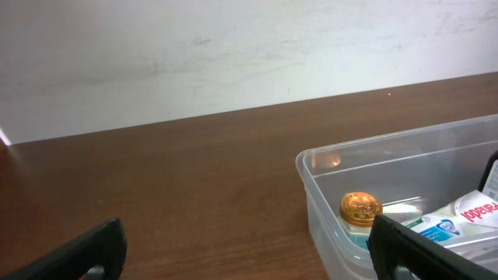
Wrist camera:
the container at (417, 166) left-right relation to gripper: right
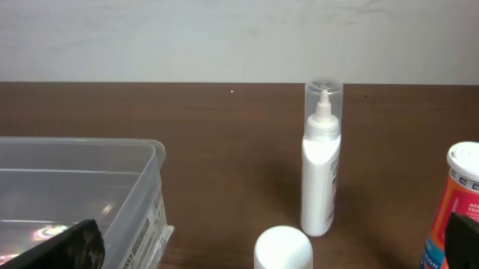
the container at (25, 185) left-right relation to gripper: left
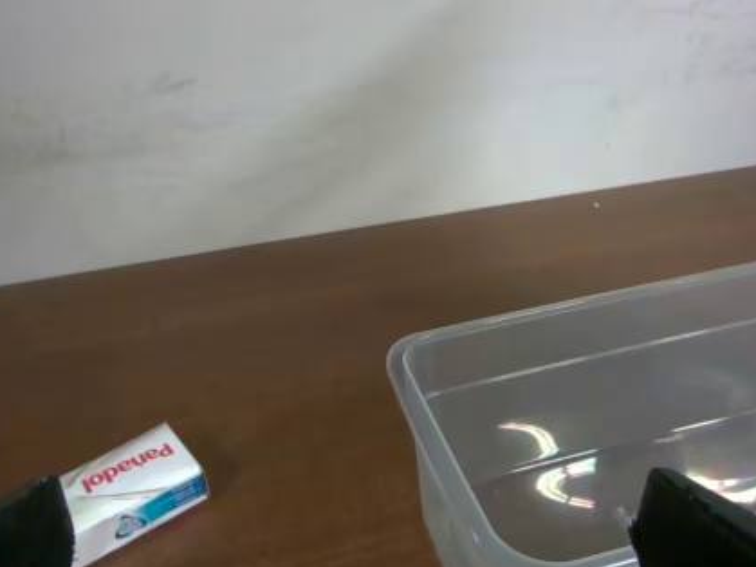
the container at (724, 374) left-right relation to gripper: right
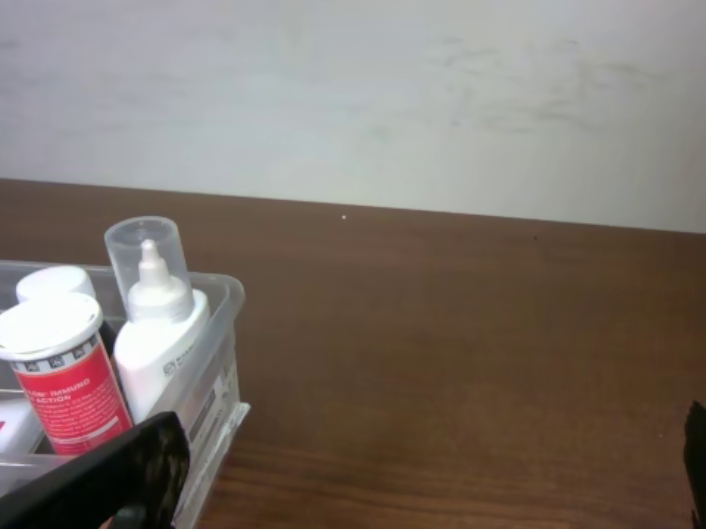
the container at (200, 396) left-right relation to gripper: left
